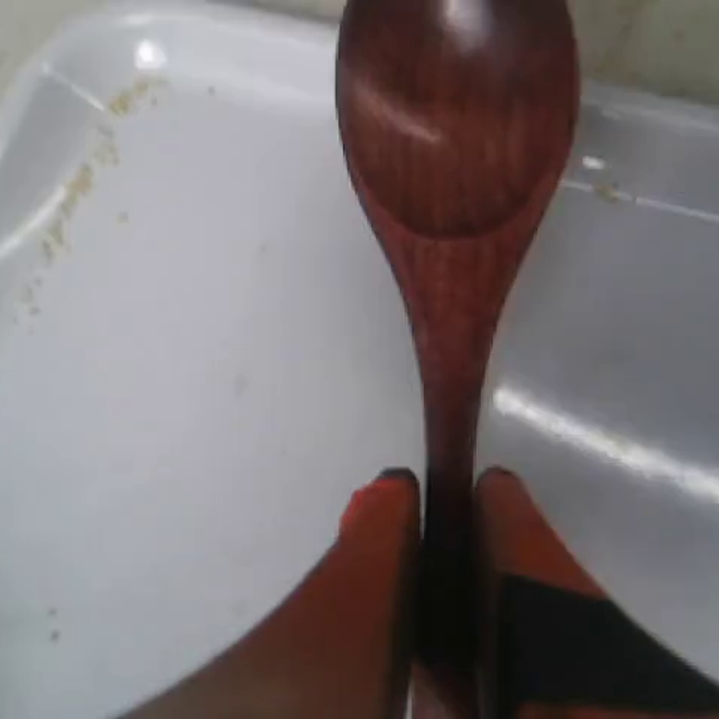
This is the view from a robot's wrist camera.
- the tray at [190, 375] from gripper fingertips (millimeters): 68
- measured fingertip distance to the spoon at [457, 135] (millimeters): 61
